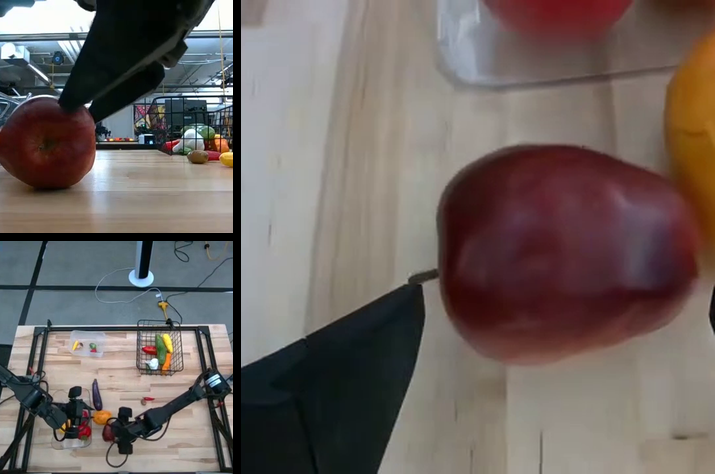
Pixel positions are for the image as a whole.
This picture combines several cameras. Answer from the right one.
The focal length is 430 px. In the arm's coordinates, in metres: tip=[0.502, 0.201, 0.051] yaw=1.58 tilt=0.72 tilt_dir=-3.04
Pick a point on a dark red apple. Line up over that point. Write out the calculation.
Dark red apple: pixel (566, 250)
Going straight down, the gripper lands at: (578, 306)
Offset right in the image ≈ -0.003 m
Offset up in the image ≈ 0.011 m
Image right, in the arm's axes = (cos(yaw), sin(yaw)) = (cos(1.58), sin(1.58)) = (-0.009, 1.000)
Image up, in the arm's axes = (-sin(yaw), cos(yaw)) = (-1.000, -0.009)
Move = offset right × image right + offset up × image up = -0.003 × (-0.009, 1.000) + 0.011 × (-1.000, -0.009) = (-0.011, -0.003) m
New position = tip + move = (0.502, 0.201) + (-0.011, -0.003) = (0.491, 0.198) m
Distance to move = √((-0.011)² + (-0.003)²) = 0.011 m
Lined up before moving (within 0.02 m)? 0.011 < 0.02, so yes
